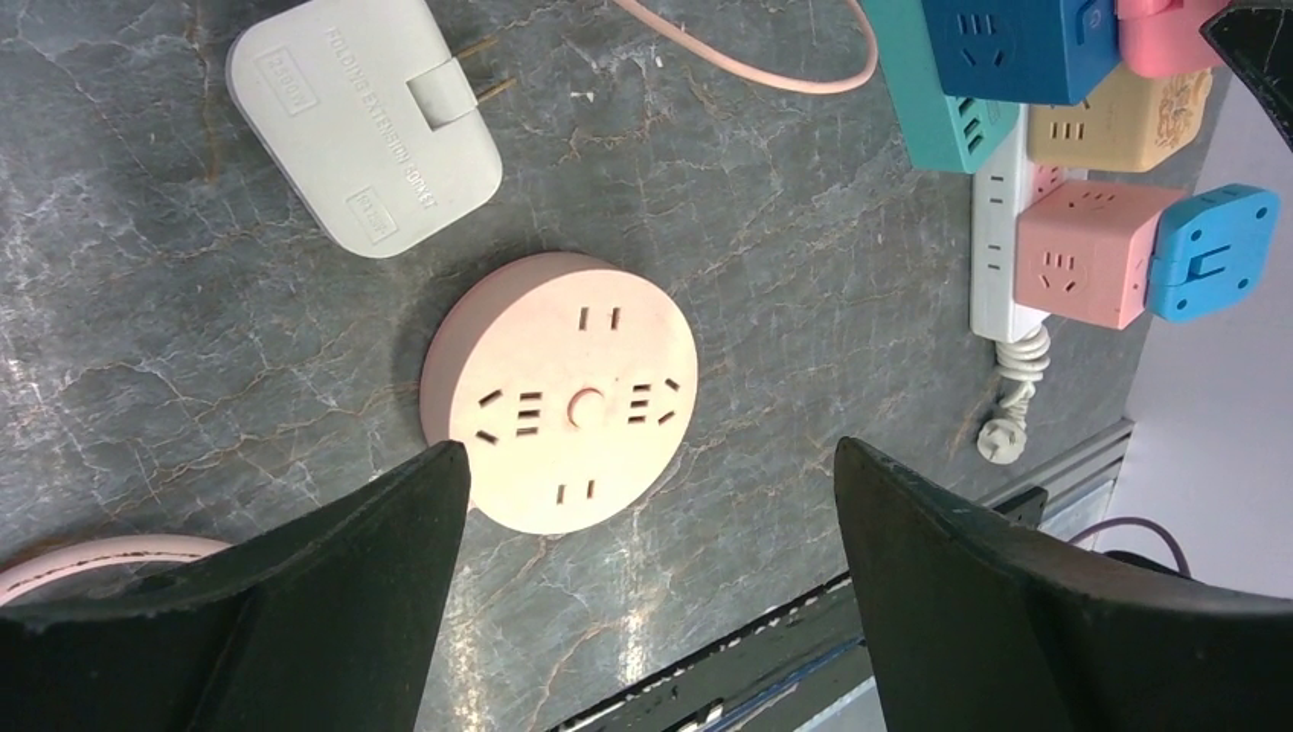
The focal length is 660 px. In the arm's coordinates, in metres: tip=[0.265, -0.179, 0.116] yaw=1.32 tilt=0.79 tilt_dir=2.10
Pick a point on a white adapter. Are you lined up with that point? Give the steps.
White adapter: at (352, 95)
Spot straight below the gripper: (506, 356)
Offset right in the image ≈ -0.031 m
Offset up in the image ≈ 0.078 m
Image right, in the arm's axes = (cos(yaw), sin(yaw)) = (cos(1.32), sin(1.32)) = (0.248, 0.969)
Image up, in the arm's axes = (-sin(yaw), cos(yaw)) = (-0.969, 0.248)
Move = offset right × image right + offset up × image up = -0.031 × (0.248, 0.969) + 0.078 × (-0.969, 0.248) = (-0.083, -0.011) m
Target = tip + move = (0.265, -0.179) + (-0.083, -0.011) = (0.182, -0.190) m
Distance to move = √((-0.083)² + (-0.011)²) = 0.084 m
Lined up (within 0.02 m)? 0.084 ≥ 0.02, so no
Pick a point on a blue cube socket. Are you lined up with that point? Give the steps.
Blue cube socket: at (1025, 52)
Spot straight below the gripper: (506, 356)
Offset right in the image ≈ 0.200 m
Offset up in the image ≈ 0.095 m
Image right, in the arm's axes = (cos(yaw), sin(yaw)) = (cos(1.32), sin(1.32)) = (0.248, 0.969)
Image up, in the arm's axes = (-sin(yaw), cos(yaw)) = (-0.969, 0.248)
Move = offset right × image right + offset up × image up = 0.200 × (0.248, 0.969) + 0.095 × (-0.969, 0.248) = (-0.042, 0.217) m
Target = tip + move = (0.265, -0.179) + (-0.042, 0.217) = (0.223, 0.038) m
Distance to move = √((-0.042)² + 0.217²) = 0.221 m
Lined up (within 0.02 m)? 0.221 ≥ 0.02, so no
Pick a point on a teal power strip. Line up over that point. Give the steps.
Teal power strip: at (953, 128)
Spot straight below the gripper: (506, 356)
Offset right in the image ≈ 0.229 m
Offset up in the image ≈ 0.066 m
Image right, in the arm's axes = (cos(yaw), sin(yaw)) = (cos(1.32), sin(1.32)) = (0.248, 0.969)
Image up, in the arm's axes = (-sin(yaw), cos(yaw)) = (-0.969, 0.248)
Move = offset right × image right + offset up × image up = 0.229 × (0.248, 0.969) + 0.066 × (-0.969, 0.248) = (-0.007, 0.238) m
Target = tip + move = (0.265, -0.179) + (-0.007, 0.238) = (0.258, 0.059) m
Distance to move = √((-0.007)² + 0.238²) = 0.238 m
Lined up before moving (within 0.02 m)? 0.238 ≥ 0.02, so no
